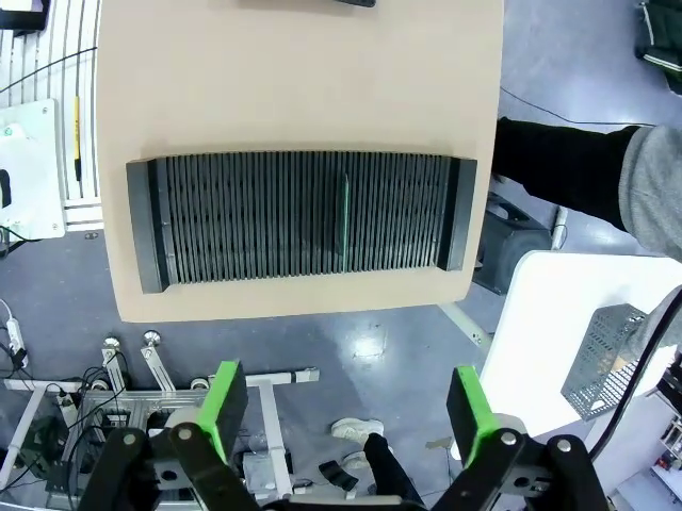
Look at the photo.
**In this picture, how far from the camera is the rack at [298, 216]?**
Around 52.4 cm.

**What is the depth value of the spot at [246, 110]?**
Around 46.7 cm.

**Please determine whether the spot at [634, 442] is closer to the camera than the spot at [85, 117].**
No

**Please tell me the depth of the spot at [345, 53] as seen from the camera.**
46.9 cm, roughly.

